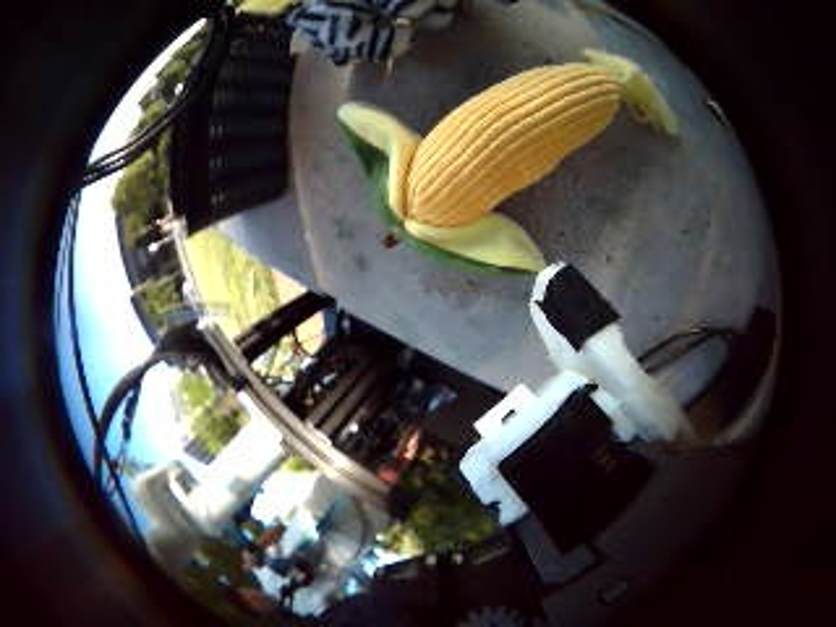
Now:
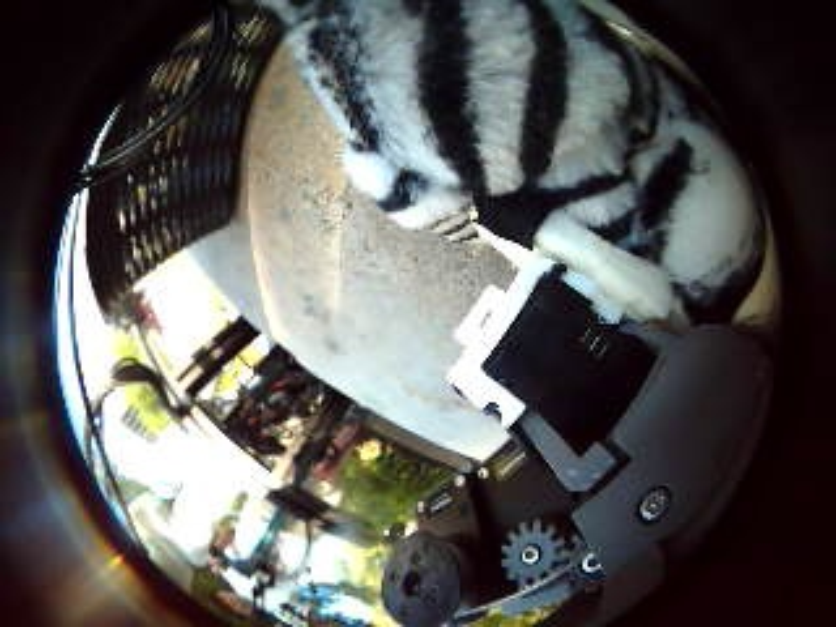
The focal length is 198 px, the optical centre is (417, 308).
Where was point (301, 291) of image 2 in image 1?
[334, 219]
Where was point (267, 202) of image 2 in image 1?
[308, 166]
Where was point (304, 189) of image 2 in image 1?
[328, 146]
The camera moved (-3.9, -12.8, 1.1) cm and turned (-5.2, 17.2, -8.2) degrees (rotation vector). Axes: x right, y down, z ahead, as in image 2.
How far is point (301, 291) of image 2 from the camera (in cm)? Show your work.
Match in image 1: (334, 219)
Lens distortion: too large to triangulate
Estimated depth: about 15.9 cm
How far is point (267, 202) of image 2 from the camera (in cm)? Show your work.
Match in image 1: (308, 166)
Lens distortion: too large to triangulate
Estimated depth: about 11.8 cm
